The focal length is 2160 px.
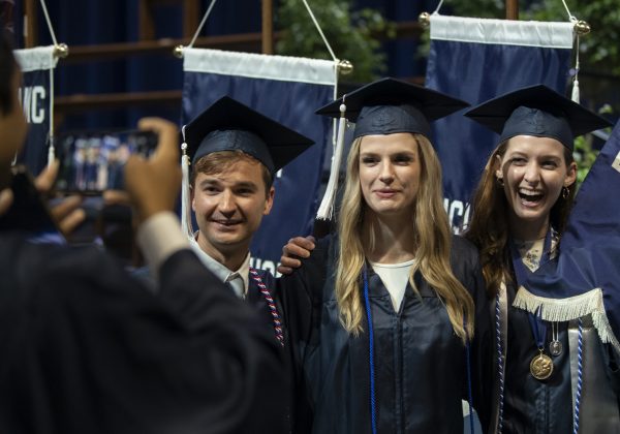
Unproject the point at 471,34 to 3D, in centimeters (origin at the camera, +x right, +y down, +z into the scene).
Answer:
(63, -72, 845)

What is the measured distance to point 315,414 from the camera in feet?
21.4

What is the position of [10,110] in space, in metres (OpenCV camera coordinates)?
(-0.41, -0.15, 2.99)

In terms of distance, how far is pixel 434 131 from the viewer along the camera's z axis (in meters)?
8.56

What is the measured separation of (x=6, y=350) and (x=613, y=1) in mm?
10959

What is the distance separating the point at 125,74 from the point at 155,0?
61.0 inches

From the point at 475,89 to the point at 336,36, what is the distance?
7.68m

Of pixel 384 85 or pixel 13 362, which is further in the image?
pixel 384 85

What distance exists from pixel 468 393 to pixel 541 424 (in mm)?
238

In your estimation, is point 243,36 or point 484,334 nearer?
point 484,334

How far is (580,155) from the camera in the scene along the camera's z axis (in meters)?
10.7

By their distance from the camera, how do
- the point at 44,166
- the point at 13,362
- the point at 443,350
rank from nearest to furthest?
the point at 13,362, the point at 443,350, the point at 44,166

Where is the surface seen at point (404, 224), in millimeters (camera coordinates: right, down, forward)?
(296, 24, 6750)

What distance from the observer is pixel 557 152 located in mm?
7016

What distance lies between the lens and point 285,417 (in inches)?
244

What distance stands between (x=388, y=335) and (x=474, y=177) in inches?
78.9

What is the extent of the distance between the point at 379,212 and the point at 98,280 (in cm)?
378

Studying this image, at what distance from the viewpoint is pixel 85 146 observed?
15.1 metres

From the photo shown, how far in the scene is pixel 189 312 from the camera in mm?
3129

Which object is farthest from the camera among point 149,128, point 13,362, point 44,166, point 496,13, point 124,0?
point 124,0

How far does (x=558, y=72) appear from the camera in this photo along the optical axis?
8.17 metres

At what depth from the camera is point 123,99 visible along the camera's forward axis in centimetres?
1964
